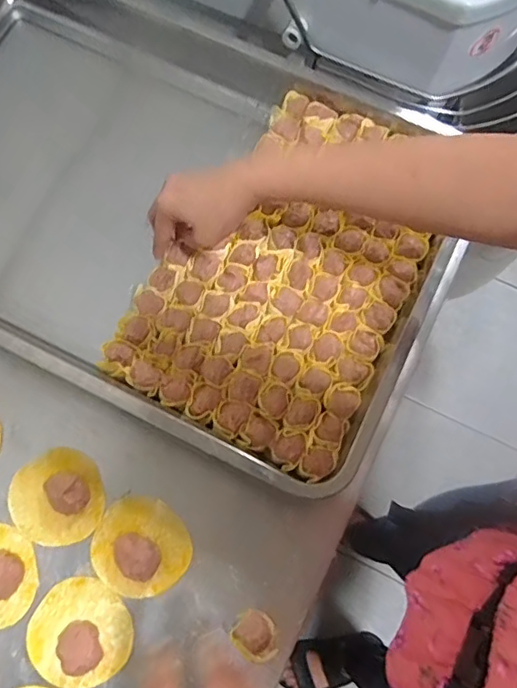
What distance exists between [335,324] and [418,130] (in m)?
0.220

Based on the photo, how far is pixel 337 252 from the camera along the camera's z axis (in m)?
0.529

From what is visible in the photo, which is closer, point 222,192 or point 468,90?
point 222,192

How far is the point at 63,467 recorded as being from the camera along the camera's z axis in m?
0.481

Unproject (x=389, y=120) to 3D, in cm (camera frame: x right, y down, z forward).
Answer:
(13.0, -22.1, 56.6)

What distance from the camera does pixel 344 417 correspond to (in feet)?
1.568

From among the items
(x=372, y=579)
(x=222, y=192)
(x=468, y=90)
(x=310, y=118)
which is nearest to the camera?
(x=222, y=192)

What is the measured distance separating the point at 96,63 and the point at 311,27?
25.4cm

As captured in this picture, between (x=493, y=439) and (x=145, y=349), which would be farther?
(x=493, y=439)

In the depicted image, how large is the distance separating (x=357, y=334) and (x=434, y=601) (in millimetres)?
225

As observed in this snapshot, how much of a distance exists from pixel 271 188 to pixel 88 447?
0.275 meters

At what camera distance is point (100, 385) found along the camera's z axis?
0.457m

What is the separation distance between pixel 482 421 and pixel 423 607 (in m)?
1.042

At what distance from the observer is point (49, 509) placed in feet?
1.531

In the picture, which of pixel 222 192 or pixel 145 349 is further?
pixel 145 349

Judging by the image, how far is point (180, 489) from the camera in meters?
0.483

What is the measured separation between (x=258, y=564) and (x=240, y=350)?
0.608 ft

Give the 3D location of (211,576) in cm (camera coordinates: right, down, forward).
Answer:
(-4.0, 19.8, 46.0)

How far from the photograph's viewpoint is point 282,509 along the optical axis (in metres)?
0.485

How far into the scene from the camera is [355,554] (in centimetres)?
118.8

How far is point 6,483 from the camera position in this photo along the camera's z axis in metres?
0.472

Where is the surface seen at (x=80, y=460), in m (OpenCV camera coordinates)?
(-0.160, 0.105, 0.486)

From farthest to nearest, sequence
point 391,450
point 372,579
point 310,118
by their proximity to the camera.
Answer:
point 391,450 → point 372,579 → point 310,118
